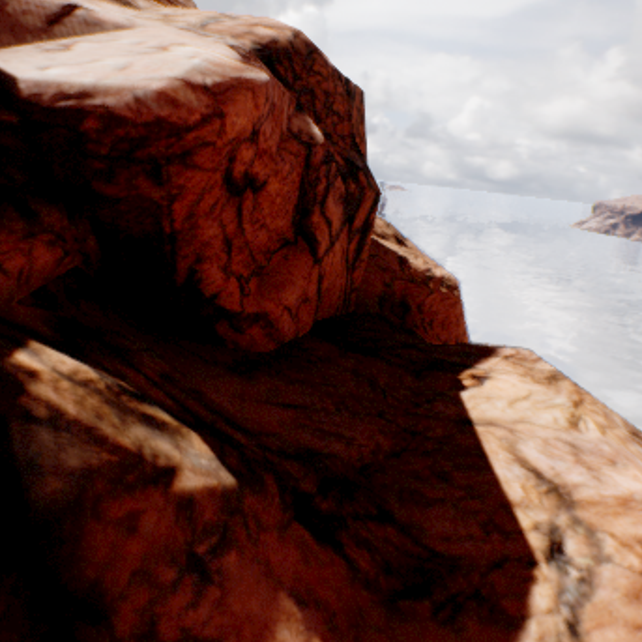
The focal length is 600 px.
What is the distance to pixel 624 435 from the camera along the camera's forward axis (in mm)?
12522

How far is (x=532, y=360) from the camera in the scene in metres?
14.6

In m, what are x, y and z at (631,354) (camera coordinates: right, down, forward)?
(37.25, 3.68, 77.20)

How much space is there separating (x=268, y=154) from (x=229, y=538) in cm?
767

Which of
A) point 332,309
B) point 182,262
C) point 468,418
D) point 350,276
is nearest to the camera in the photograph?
point 182,262

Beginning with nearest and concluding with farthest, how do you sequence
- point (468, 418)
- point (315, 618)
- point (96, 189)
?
point (315, 618)
point (96, 189)
point (468, 418)

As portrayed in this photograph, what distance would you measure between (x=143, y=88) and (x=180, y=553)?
6914mm

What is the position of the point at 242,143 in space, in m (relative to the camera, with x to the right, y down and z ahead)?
(-1.48, -3.32, 10.78)

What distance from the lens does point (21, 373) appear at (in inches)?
262

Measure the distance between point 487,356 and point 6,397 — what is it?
11096mm

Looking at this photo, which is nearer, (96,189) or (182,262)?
(96,189)

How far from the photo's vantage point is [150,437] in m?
7.33

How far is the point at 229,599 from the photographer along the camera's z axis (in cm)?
703

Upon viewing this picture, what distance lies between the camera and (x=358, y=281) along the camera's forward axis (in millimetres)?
19583

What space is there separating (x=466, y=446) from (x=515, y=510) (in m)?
1.42

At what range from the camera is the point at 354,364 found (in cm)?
1329

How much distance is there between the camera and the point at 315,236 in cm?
1439

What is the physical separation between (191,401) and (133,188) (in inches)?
146

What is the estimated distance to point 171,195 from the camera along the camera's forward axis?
9973 millimetres

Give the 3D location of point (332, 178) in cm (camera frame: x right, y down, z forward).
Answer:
(24, -365, 1503)

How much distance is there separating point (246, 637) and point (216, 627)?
14.7 inches

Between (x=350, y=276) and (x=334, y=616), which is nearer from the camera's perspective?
(x=334, y=616)

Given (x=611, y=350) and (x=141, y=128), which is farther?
(x=611, y=350)
